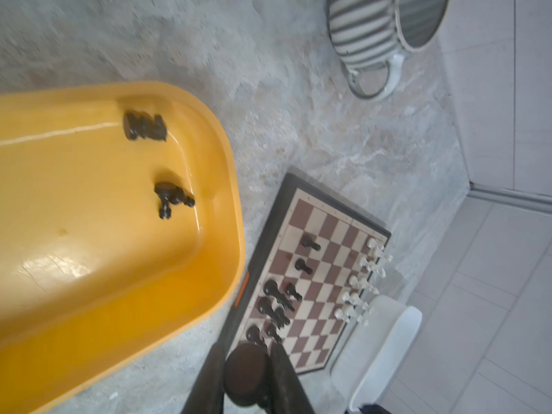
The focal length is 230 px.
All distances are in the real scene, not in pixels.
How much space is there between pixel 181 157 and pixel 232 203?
0.224 ft

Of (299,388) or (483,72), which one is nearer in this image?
(299,388)

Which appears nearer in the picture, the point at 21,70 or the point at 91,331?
the point at 21,70

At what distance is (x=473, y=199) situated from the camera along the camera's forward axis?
0.768 metres

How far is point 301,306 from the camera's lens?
35.5 centimetres

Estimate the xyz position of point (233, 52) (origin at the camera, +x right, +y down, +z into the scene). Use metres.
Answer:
(-0.039, -0.127, 0.208)

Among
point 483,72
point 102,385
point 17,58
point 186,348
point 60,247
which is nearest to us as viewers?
point 17,58

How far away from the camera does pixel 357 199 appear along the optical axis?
1.301 ft

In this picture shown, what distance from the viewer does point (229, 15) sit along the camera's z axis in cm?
19.8

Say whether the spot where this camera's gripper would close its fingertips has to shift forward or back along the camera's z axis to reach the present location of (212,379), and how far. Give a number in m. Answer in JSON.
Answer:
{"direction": "back", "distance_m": 0.024}

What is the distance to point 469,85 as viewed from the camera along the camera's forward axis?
488mm

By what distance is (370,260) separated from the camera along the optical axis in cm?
44.8

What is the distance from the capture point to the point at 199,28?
0.608 feet

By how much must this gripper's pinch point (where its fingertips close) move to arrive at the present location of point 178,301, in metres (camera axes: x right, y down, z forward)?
(-0.072, 0.022, 0.101)

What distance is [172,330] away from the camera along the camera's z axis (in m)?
0.168

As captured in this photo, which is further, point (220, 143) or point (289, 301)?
point (289, 301)

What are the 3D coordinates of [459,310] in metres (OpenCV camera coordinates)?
(0.487, 0.264, 0.691)

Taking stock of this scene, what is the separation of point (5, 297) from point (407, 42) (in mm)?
385

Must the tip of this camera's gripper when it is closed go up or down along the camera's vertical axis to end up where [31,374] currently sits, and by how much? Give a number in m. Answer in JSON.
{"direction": "down", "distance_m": 0.053}

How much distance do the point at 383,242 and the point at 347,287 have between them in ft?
0.349

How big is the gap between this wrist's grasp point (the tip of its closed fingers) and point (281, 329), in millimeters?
277

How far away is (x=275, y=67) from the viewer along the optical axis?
0.238 m

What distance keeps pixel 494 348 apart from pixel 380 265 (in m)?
0.388

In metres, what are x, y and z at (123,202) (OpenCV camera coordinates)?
(-0.127, -0.003, 0.175)

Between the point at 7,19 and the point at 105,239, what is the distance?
0.456ft

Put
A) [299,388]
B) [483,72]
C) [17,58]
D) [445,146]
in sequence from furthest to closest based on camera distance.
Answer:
[445,146] → [483,72] → [17,58] → [299,388]

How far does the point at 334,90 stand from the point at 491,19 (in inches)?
10.58
